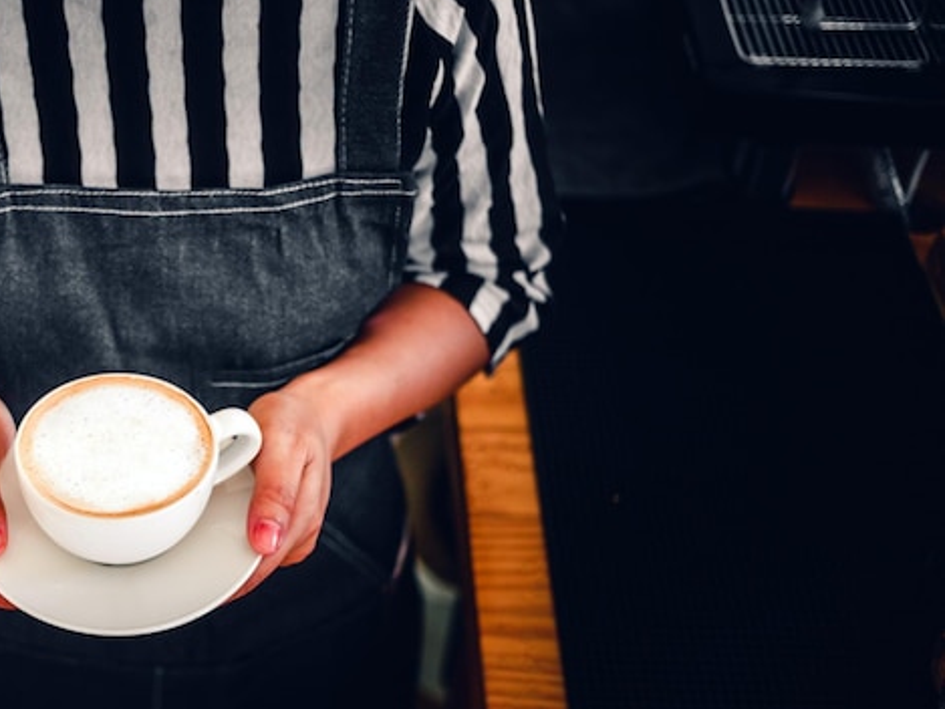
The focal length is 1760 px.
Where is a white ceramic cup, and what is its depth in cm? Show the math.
Position in the image: (125, 464)
Opposite edges: (19, 482), (260, 440)
Size in the image = √((260 - 19)² + (482 - 440)²) = 245 px
Actual size ≈ 12.8 cm
Depth = focal length × actual size / size in the image = 1760 × 12.8 / 245 = 92.0 cm
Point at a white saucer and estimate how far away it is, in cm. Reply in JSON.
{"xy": [125, 585], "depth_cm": 93.8}
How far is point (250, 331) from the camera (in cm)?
109.8
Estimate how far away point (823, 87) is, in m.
1.129
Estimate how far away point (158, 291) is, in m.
1.078
